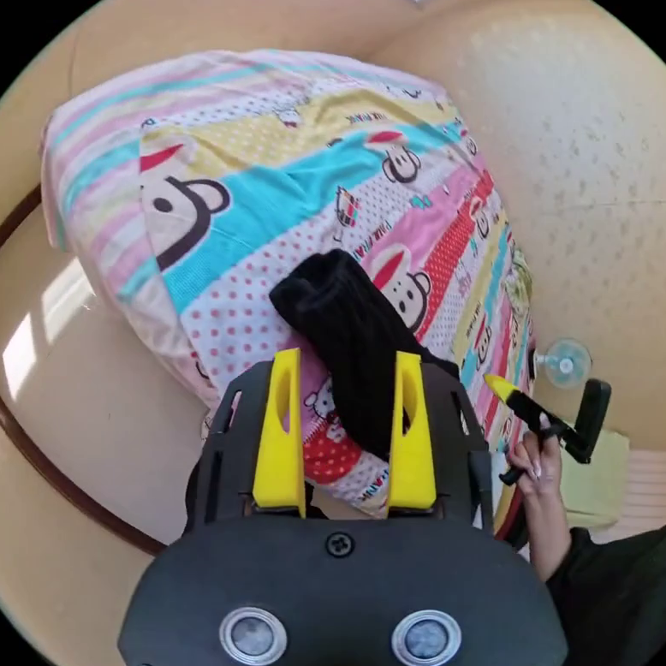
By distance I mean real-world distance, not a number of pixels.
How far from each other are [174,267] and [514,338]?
1.522 meters

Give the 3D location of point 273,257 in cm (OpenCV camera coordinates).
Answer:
(-8.4, -10.7, 33.0)

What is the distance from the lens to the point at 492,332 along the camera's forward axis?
2.941ft

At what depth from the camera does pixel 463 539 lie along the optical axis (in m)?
0.040

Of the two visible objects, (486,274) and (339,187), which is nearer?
(339,187)

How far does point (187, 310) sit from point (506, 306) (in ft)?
4.489

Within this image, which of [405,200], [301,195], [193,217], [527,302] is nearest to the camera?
[193,217]

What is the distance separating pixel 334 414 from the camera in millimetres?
361

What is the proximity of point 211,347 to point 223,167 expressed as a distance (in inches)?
9.94

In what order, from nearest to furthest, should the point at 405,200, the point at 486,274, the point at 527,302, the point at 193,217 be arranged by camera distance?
the point at 193,217, the point at 405,200, the point at 486,274, the point at 527,302

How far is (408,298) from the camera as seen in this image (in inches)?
20.30

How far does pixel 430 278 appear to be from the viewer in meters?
0.572

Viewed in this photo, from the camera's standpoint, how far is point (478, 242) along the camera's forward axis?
0.848m

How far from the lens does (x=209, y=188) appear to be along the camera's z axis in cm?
26.9

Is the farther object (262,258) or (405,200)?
(405,200)

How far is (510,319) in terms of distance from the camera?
1.120 meters

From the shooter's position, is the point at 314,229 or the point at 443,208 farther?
the point at 443,208

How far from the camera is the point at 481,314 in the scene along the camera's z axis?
80.5cm

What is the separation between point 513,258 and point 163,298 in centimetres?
172.6

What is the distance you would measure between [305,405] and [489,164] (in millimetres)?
1688

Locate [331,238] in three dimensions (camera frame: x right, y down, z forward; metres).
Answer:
(-0.004, -0.161, 0.398)

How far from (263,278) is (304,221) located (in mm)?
122

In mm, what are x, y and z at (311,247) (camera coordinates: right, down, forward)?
(-35, -135, 372)
